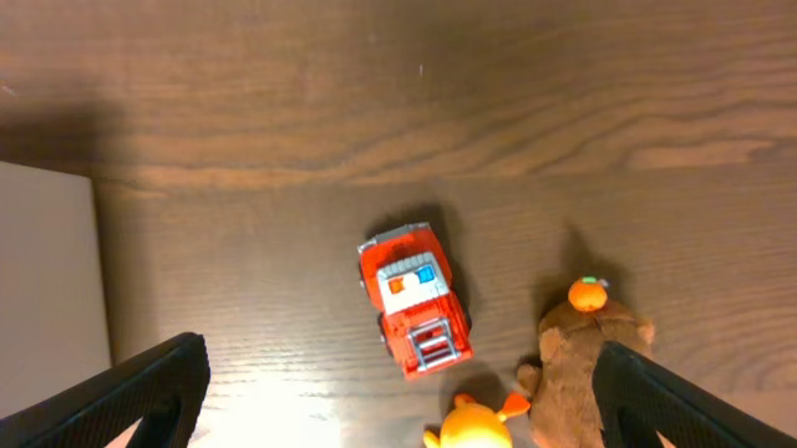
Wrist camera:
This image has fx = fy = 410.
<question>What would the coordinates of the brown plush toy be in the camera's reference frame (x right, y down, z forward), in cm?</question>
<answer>(13.1, 6.5, 26.8)</answer>
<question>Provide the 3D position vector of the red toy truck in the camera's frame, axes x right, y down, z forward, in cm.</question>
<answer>(0.6, 2.9, 24.8)</answer>
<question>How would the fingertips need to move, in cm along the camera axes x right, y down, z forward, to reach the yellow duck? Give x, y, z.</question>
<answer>(5.5, 10.7, 18.2)</answer>
